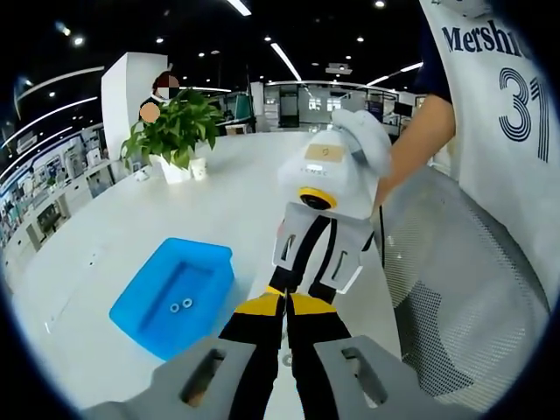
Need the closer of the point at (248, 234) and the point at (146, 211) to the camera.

the point at (248, 234)

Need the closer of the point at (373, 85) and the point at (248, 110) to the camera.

the point at (248, 110)

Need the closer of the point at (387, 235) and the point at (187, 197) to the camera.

the point at (387, 235)

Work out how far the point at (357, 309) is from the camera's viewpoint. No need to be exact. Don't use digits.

twenty centimetres

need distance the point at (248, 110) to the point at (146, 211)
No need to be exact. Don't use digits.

one hundred fifty-seven centimetres

